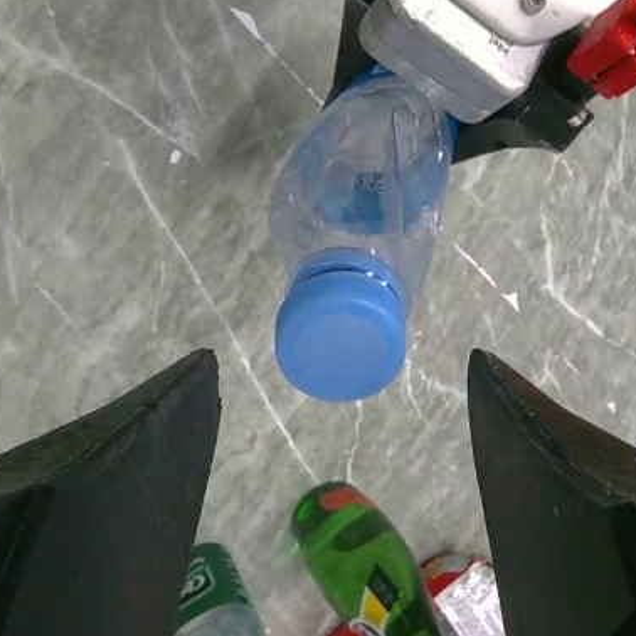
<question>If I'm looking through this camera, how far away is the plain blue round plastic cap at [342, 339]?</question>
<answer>15.4 cm</answer>
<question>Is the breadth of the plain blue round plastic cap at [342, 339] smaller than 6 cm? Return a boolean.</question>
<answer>True</answer>
